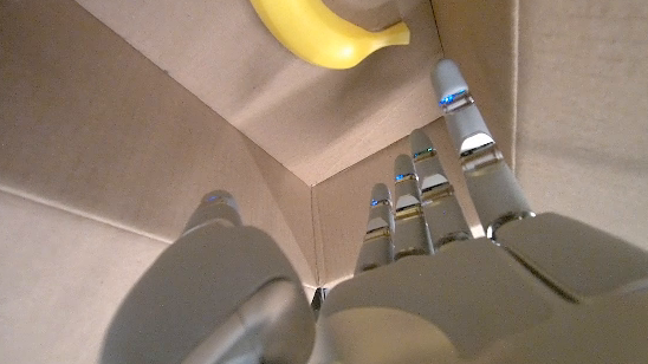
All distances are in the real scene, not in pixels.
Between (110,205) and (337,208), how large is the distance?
0.718 ft

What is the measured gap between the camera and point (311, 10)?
6.99 inches

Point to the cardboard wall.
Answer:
(591, 95)

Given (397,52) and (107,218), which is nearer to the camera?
(107,218)

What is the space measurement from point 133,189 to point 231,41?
0.121 m

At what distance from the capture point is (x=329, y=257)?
30.9 cm

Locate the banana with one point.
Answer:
[315, 18]

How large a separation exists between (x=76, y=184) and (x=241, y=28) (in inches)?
5.49

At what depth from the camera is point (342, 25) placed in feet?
0.630

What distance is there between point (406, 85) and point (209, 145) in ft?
0.625

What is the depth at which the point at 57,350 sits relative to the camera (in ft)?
0.489

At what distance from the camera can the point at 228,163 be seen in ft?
0.841

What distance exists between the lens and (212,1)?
19.1 cm

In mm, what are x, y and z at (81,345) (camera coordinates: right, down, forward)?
(-135, 85, 156)

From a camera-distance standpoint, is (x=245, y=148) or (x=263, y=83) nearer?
(x=263, y=83)

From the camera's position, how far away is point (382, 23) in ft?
0.666

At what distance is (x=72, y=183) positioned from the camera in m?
0.153

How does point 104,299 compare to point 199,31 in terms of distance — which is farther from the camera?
point 199,31

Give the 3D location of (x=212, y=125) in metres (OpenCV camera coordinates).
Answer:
(-0.102, -0.047, 0.253)
